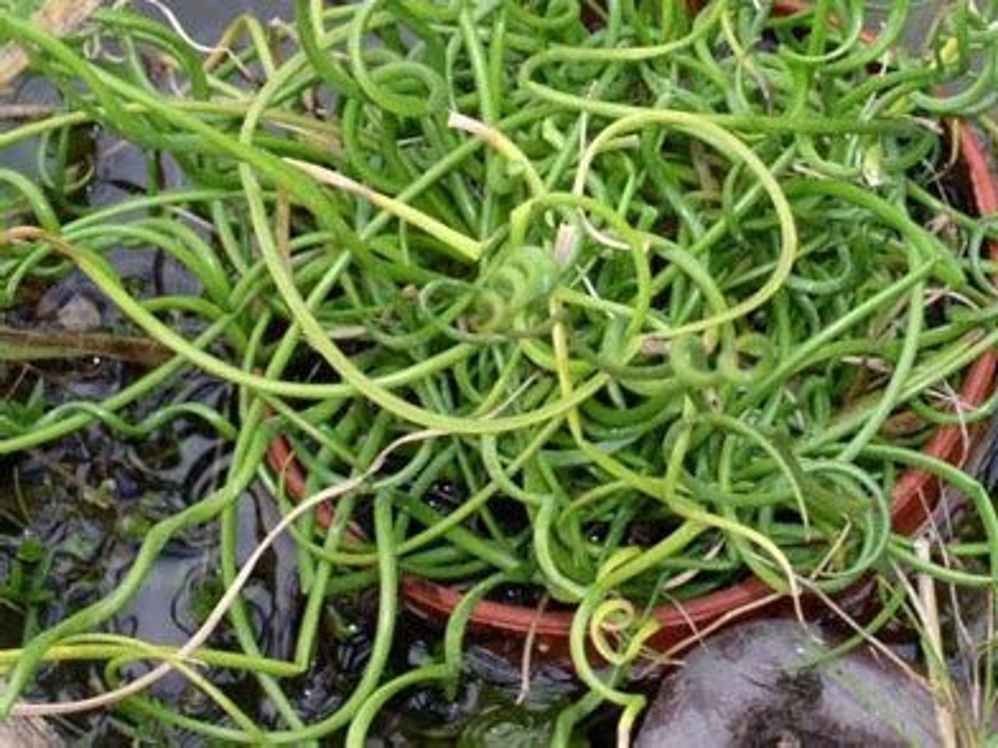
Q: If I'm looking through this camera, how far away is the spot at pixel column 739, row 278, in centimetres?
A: Approximately 91.3 cm
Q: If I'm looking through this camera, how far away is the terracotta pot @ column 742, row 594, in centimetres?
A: Approximately 90.0 cm
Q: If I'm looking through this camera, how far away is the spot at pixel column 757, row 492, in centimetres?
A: Approximately 88.5 cm
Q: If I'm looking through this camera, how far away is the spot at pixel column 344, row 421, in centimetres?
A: Approximately 91.8 cm
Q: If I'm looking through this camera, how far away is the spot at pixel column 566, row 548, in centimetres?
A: Approximately 91.0 cm
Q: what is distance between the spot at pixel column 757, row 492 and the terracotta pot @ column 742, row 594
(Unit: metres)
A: Approximately 0.037 m
